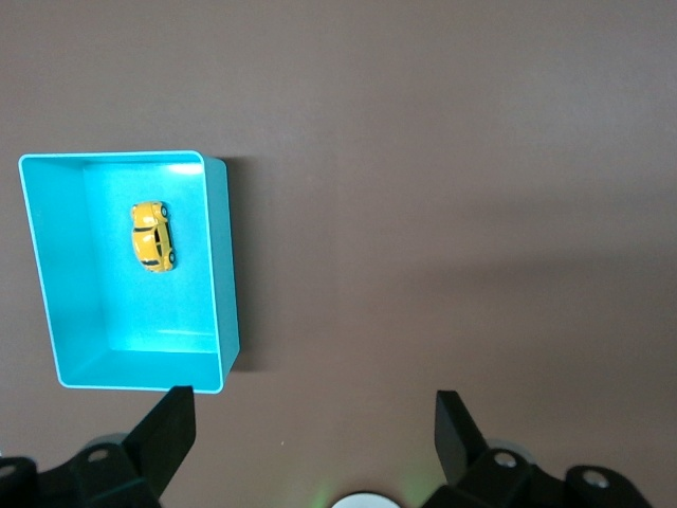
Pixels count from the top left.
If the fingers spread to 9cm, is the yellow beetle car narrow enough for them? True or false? True
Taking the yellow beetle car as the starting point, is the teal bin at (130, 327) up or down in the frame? Down
